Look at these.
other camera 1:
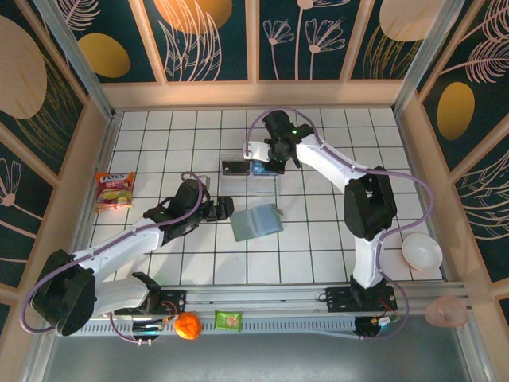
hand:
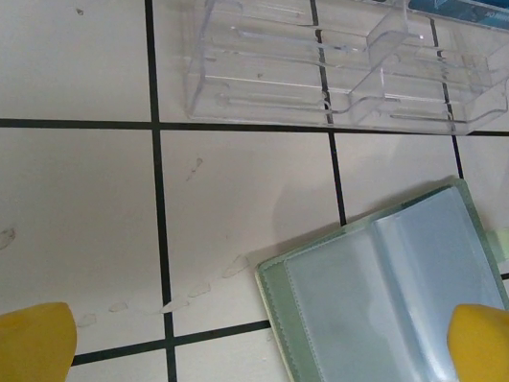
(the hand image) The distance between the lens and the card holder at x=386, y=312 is 20.4 cm.
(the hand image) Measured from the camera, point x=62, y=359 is 9.0 cm away.
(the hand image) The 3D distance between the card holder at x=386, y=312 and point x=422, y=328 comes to 2.5 cm.
